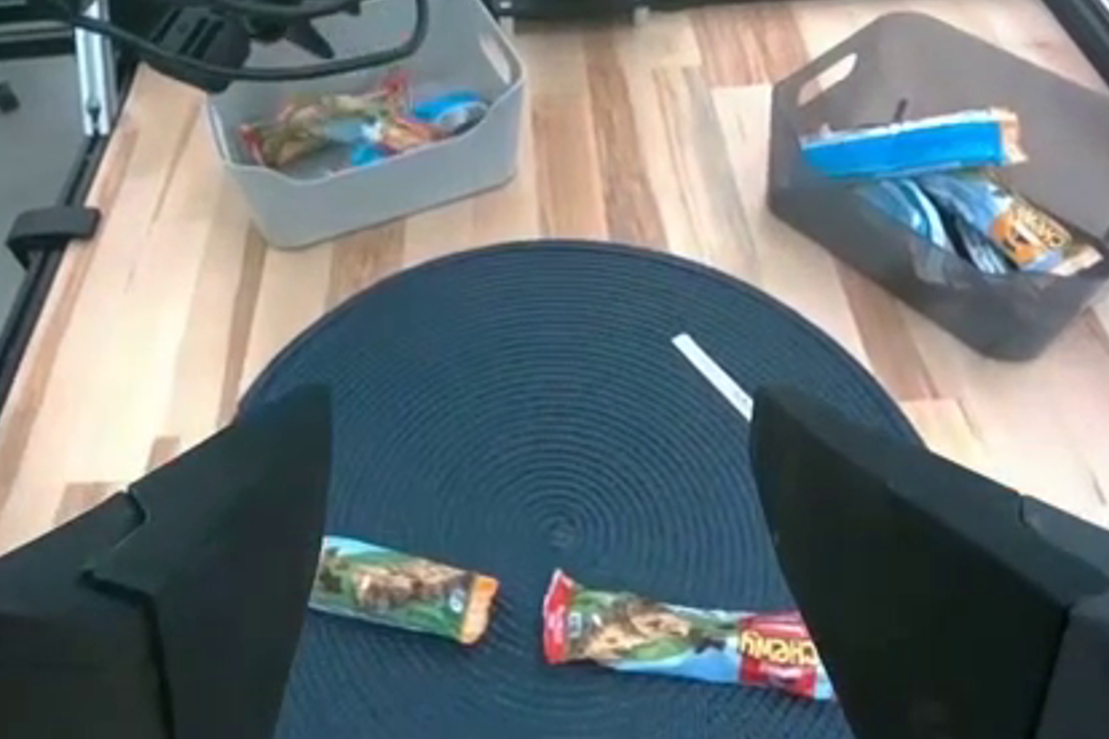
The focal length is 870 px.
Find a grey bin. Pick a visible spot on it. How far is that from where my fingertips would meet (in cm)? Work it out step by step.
Where the fingertips would meet: at (544, 417), depth ≈ 10.9 cm
Grey bin: at (341, 196), depth ≈ 54.2 cm
Ahead = object depth - fingertip depth = 54.2 - 10.9 = 43.3 cm
Right of the fingertips ≈ -8.4 cm
Down from the fingertips ≈ -6.4 cm
Total distance = √(ahead² + right² + down²) = √(43.3² + (-8.4)² + (-6.4)²) = 44.6 cm
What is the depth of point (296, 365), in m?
0.51
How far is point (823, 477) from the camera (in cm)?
8.8
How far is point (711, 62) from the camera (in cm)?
65.8
